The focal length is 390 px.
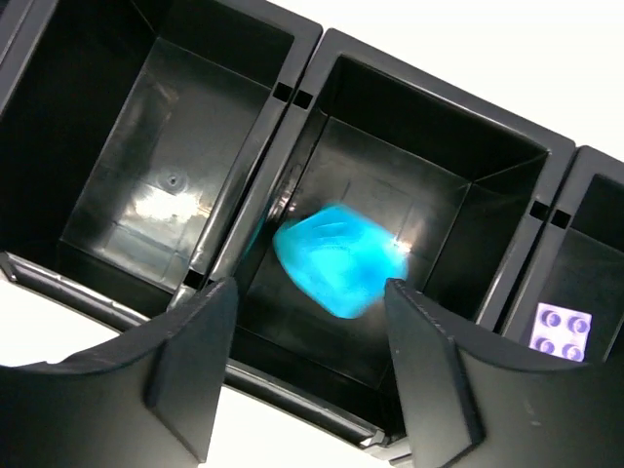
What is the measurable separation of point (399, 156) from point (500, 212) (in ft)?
0.24

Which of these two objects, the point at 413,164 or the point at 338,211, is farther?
the point at 413,164

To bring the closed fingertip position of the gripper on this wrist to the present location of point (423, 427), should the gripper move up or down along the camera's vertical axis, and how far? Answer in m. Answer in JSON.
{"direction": "down", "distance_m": 0.029}

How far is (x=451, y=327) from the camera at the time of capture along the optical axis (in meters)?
0.09

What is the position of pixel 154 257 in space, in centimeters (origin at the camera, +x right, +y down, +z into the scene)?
(-9.6, 1.6, 23.8)

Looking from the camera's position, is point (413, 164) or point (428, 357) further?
point (413, 164)

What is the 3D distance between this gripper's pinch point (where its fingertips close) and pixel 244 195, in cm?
4.8

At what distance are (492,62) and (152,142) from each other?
0.22 meters

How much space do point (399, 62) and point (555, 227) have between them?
9.7 cm

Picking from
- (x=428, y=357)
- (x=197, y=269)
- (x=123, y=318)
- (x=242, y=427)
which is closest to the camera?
(x=428, y=357)

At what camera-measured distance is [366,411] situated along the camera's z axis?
0.20 metres

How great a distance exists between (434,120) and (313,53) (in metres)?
0.07

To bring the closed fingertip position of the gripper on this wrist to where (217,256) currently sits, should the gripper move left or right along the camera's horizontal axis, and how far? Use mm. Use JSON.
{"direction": "left", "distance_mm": 39}

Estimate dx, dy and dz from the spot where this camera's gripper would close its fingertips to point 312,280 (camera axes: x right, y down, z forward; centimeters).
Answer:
(0.2, 0.4, 5.1)

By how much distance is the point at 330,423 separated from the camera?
196mm

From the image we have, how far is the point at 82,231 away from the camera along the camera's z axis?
0.24m

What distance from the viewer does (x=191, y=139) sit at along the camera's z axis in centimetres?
24.0

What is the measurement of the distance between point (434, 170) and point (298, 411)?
0.526 feet

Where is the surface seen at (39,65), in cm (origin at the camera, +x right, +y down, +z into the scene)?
(-12.2, -7.6, 17.2)

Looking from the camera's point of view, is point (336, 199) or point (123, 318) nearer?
point (123, 318)

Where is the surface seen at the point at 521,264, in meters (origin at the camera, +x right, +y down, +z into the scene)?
(0.090, 0.014, 0.162)

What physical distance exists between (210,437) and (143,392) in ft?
0.17

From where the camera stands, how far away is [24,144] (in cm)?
18.6

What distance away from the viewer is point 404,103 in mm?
182

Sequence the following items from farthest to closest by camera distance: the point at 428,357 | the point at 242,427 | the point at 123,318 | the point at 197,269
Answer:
the point at 242,427 > the point at 123,318 > the point at 197,269 > the point at 428,357

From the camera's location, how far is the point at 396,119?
0.661 ft

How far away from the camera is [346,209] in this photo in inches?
9.36
